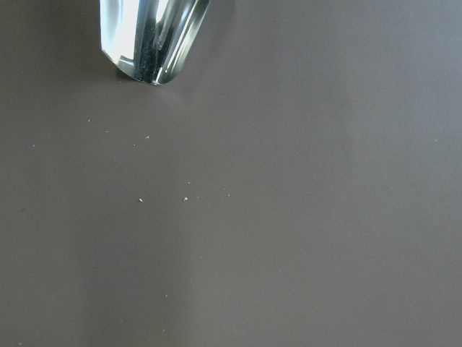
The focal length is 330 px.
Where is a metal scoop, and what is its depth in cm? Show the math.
Position in the image: (152, 37)
Endpoints: (100, 42), (193, 42)
Size in pixels = 193 - 100 = 93 px
True size ≈ 7.5 cm
Distance = focal length · true size / size in pixels = 330 · 7.5 / 93 = 26.6 cm
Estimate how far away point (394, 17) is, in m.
0.29
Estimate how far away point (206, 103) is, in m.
0.29
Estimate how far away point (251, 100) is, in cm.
29.2
